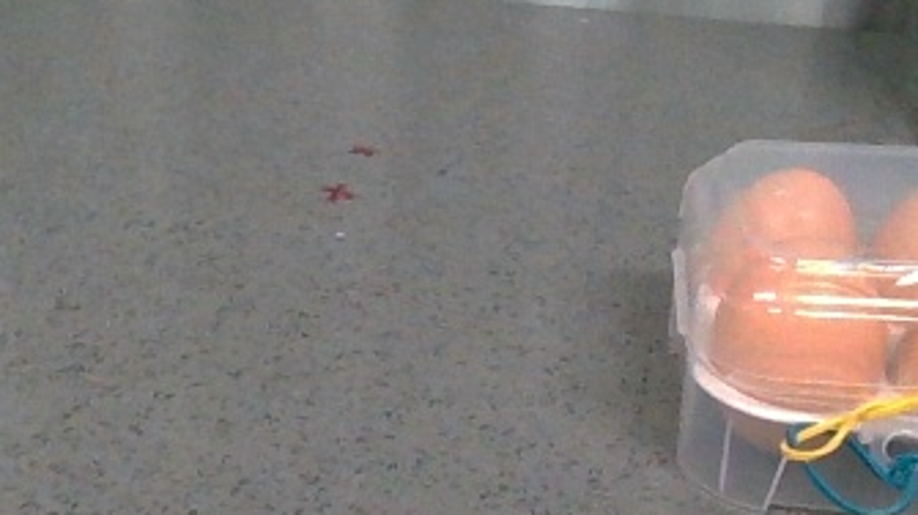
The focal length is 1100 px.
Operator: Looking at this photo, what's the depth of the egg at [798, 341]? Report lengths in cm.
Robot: 25.3 centimeters
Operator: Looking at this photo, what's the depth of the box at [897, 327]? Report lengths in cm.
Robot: 25.8 centimeters
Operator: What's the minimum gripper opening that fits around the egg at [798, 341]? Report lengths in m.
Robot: 0.041 meters
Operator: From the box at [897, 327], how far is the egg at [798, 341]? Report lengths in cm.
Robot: 2.6 centimeters
